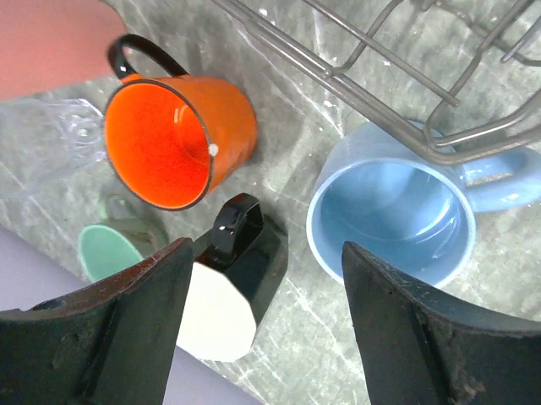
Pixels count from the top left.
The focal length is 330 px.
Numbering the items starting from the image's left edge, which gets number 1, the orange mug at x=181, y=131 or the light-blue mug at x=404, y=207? The orange mug.
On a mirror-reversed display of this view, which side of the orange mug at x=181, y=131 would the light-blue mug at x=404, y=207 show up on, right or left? Left.
